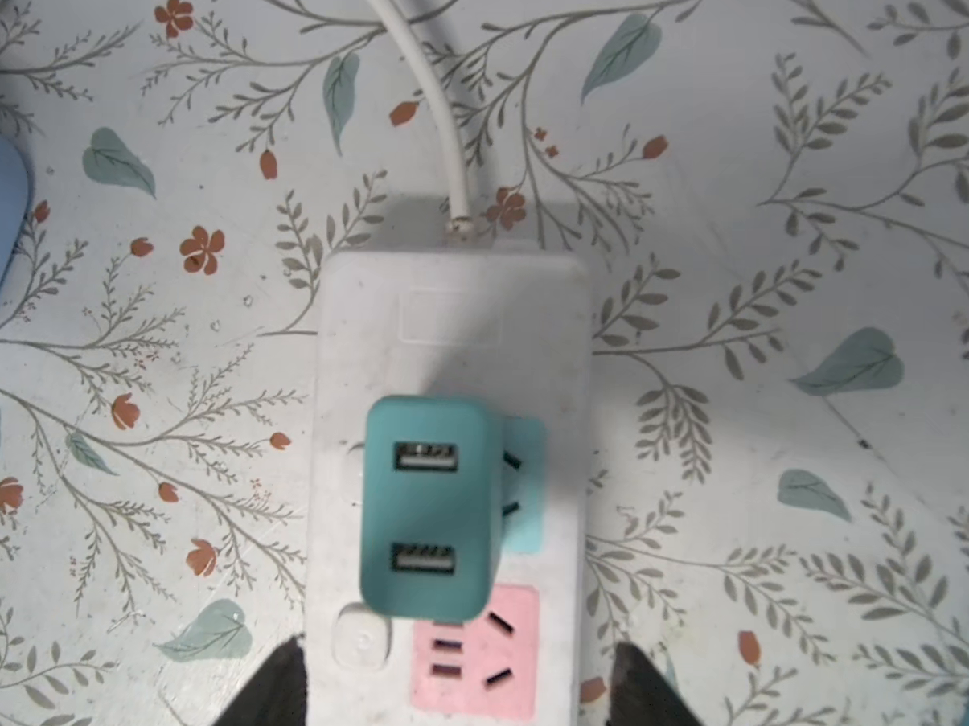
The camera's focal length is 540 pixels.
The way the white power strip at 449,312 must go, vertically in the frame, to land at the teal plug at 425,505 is down.
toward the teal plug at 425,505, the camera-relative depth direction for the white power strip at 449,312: closer
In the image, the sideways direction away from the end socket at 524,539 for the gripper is left.
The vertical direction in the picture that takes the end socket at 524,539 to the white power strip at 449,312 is up.
